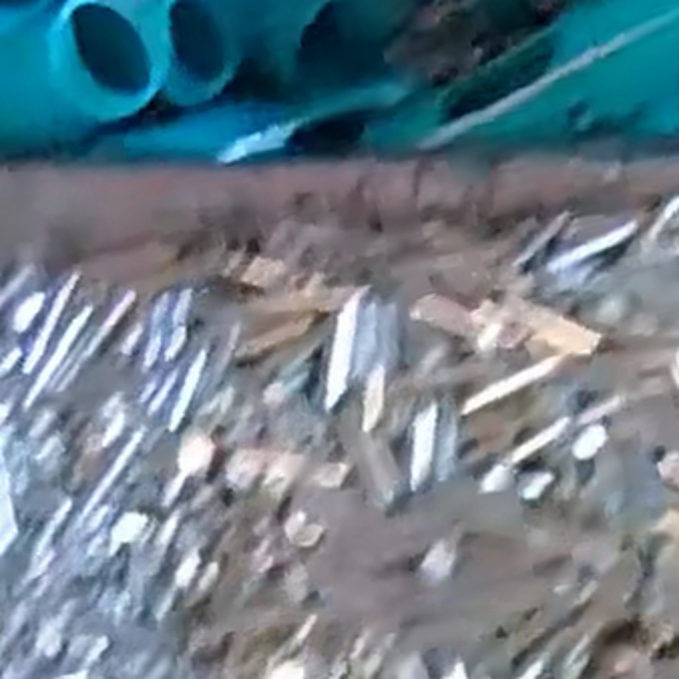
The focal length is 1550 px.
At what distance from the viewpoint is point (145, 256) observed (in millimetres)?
390

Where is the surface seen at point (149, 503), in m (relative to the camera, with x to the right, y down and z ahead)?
(-0.044, 0.038, 0.354)

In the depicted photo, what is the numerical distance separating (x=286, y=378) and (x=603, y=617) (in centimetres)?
9.5

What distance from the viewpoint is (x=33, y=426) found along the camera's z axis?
0.359m

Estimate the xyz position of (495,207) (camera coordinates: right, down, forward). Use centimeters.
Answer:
(4.0, -3.4, 39.7)

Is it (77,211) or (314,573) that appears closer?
(314,573)

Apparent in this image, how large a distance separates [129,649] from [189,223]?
115 mm

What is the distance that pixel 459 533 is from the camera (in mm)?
351

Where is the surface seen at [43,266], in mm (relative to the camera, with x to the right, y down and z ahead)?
(-74, -18, 385)

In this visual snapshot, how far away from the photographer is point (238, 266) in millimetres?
391

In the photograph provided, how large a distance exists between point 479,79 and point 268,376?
0.105 m

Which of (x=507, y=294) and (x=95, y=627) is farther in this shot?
(x=507, y=294)

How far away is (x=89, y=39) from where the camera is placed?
1.170 feet

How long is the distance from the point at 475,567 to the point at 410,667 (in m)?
0.028

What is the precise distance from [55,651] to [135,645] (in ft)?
0.057

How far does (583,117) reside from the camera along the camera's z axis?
16.03 inches

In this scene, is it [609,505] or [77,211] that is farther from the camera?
[77,211]

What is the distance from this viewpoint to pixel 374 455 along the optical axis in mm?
363

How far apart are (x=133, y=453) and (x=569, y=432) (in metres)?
0.101

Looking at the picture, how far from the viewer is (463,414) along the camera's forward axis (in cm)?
36.6

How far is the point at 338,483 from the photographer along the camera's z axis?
36.0 centimetres
